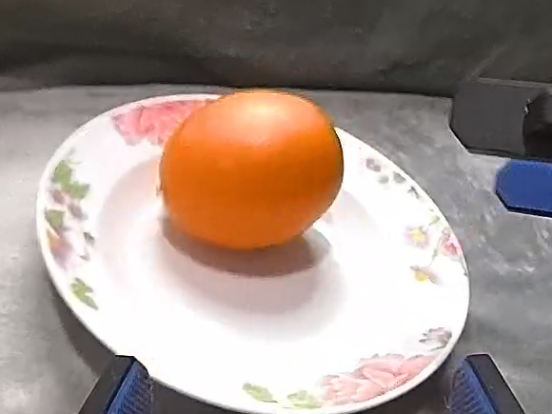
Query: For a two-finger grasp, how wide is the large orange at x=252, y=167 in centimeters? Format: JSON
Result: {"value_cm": 7.4}
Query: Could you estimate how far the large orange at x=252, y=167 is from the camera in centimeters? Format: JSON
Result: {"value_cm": 22.2}
